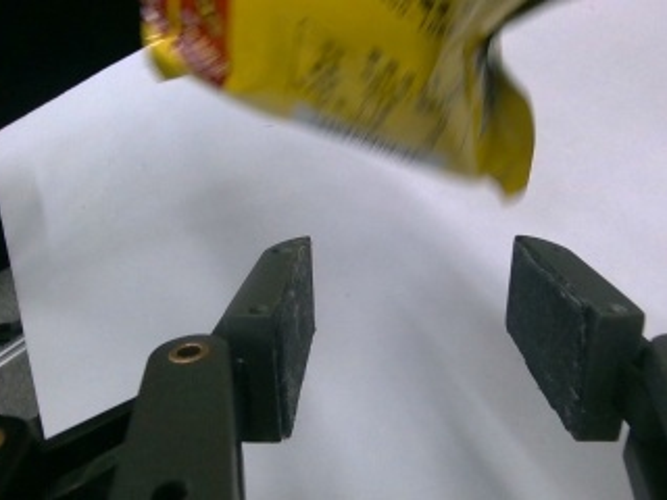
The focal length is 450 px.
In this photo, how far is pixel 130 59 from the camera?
37.6cm

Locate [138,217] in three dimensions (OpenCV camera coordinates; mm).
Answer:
(-105, -18, 256)

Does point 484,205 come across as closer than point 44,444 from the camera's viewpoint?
No

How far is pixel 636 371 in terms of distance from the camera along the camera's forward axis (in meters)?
0.066

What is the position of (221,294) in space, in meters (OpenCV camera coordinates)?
(-0.048, 0.020, 0.205)

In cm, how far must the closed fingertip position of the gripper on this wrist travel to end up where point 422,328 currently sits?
6.0

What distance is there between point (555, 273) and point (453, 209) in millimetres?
114

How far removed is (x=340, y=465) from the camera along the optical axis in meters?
0.147

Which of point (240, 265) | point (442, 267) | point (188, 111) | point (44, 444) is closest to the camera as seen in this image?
point (44, 444)

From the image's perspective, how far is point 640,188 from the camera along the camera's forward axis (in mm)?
169

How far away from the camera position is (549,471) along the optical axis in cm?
12.6

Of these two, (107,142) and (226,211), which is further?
(107,142)

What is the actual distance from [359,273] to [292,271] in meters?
0.101

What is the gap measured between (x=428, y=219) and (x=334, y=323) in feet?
0.197

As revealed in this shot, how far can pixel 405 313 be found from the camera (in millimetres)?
171

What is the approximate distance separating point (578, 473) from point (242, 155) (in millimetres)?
217

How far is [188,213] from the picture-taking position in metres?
0.245

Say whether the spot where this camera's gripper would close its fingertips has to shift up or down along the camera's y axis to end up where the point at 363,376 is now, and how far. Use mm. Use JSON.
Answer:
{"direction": "down", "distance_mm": 39}

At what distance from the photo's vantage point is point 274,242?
214mm

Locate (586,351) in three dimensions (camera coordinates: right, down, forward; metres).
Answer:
(0.041, 0.016, 0.069)

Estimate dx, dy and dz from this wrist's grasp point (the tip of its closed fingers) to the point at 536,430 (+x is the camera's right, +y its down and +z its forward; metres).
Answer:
(0.043, 0.049, 0.022)

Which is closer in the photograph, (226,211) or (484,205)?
(484,205)

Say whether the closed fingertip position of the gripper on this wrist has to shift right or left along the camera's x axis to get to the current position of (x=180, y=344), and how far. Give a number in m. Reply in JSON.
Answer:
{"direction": "left", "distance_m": 0.043}

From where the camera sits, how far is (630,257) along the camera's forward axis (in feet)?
0.507

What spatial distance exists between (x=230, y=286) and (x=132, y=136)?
159 mm

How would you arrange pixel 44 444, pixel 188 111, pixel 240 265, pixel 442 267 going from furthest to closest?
1. pixel 188 111
2. pixel 240 265
3. pixel 442 267
4. pixel 44 444

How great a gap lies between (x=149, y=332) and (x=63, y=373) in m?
0.041
